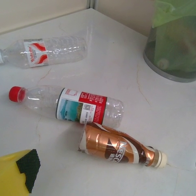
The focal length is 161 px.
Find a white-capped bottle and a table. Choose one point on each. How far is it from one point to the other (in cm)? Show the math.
White-capped bottle: at (40, 52), depth ≈ 39.0 cm
Table: at (179, 118), depth ≈ 40.4 cm
Offset in the image plane ≈ 38.2 cm
Depth offset = 40.4 − 39.0 = 1.4 cm
Total distance = √(offset in the image plane² + depth offset²) = √(38.2² + 1.4²) = 38.2 cm
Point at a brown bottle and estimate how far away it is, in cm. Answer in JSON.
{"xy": [118, 147], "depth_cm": 26.5}
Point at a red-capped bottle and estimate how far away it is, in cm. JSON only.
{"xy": [73, 107], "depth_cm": 30.3}
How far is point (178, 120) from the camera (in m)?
0.401
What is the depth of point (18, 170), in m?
0.078
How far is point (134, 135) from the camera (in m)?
0.349
